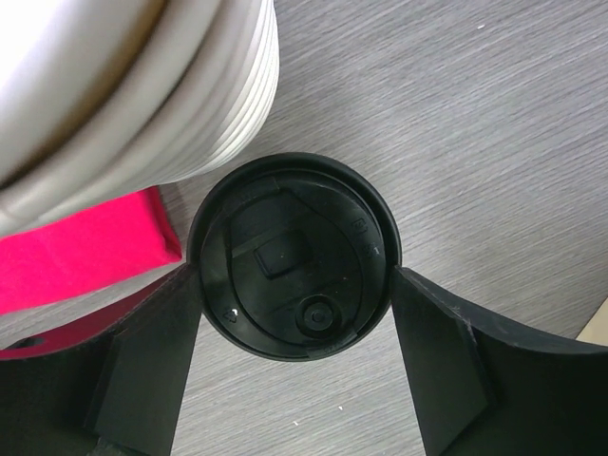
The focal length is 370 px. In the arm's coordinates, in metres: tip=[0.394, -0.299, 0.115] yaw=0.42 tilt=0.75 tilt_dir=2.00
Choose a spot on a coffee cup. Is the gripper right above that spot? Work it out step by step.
Coffee cup: pixel (286, 237)
Spot straight below the gripper: (296, 275)
Offset right in the image ≈ -0.004 m
Offset up in the image ≈ 0.016 m
Image right, in the arm's axes = (cos(yaw), sin(yaw)) = (cos(0.42), sin(0.42)) = (0.913, 0.408)
Image up, in the arm's axes = (-sin(yaw), cos(yaw)) = (-0.408, 0.913)
Move = offset right × image right + offset up × image up = -0.004 × (0.913, 0.408) + 0.016 × (-0.408, 0.913) = (-0.010, 0.013) m
New position = tip + move = (0.394, -0.299) + (-0.010, 0.013) = (0.384, -0.286) m
Distance to move = √((-0.010)² + 0.013²) = 0.016 m
Lined up (within 0.02 m)? 0.016 < 0.02, so yes
